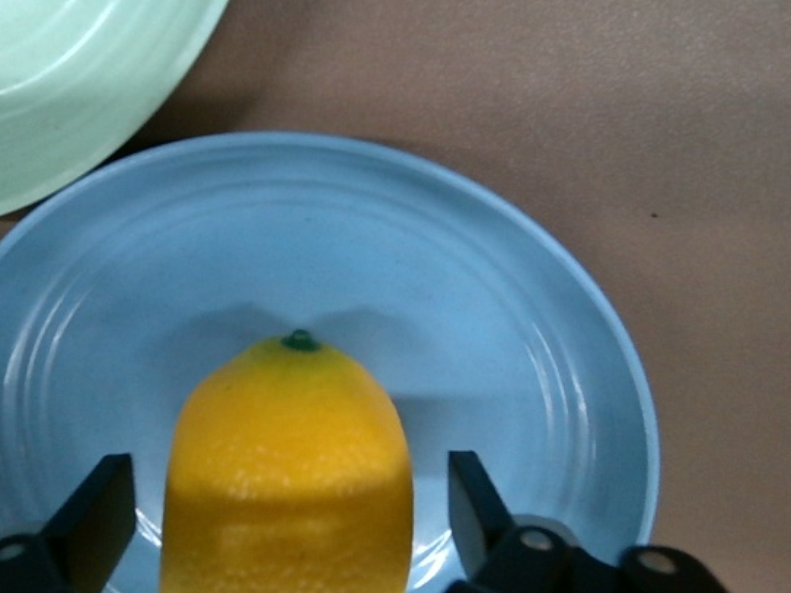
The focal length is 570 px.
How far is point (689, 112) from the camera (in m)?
0.142
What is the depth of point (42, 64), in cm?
13.8
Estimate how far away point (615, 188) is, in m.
0.148
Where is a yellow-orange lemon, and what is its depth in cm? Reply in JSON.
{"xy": [290, 471], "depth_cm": 11.2}
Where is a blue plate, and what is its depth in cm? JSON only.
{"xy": [514, 318], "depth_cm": 14.4}
